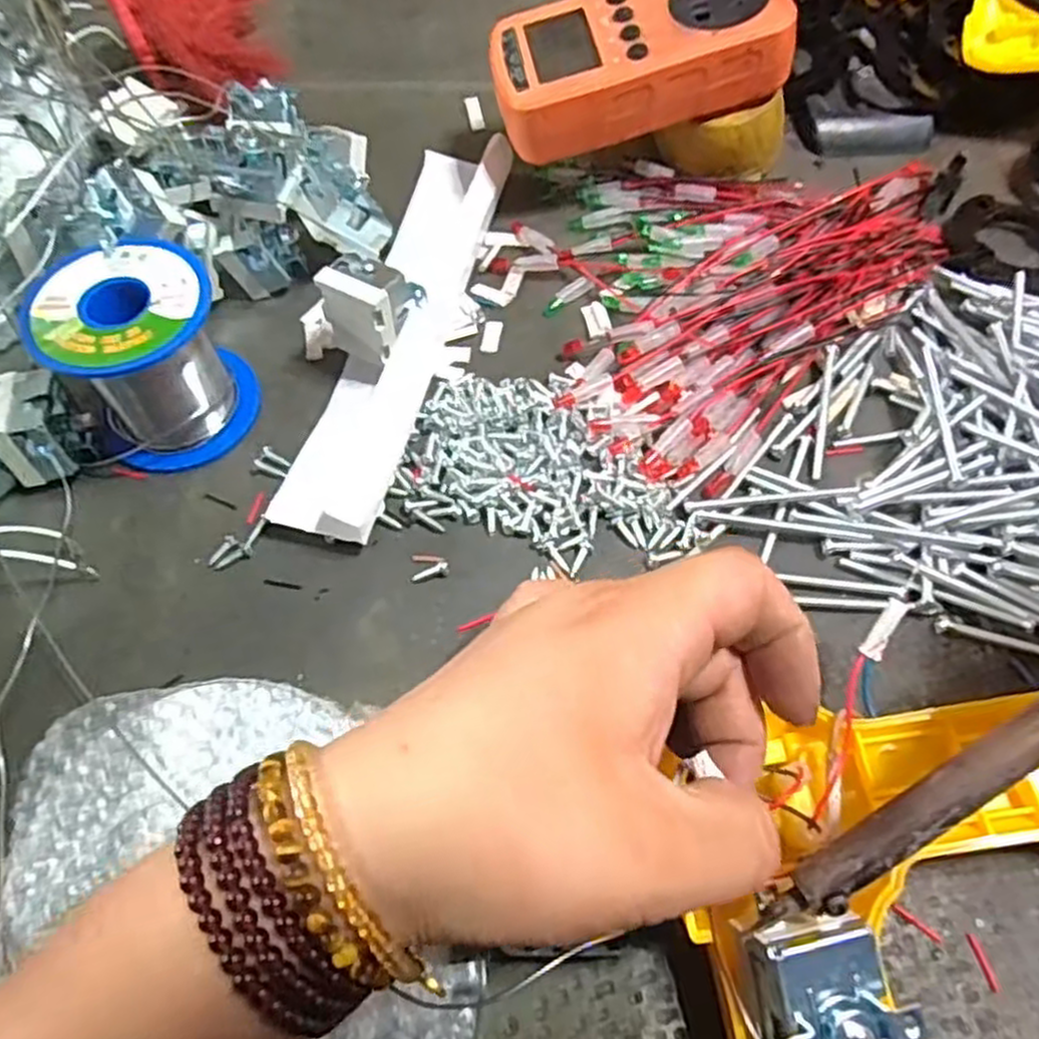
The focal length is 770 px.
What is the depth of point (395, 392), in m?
0.33
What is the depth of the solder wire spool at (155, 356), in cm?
30.4
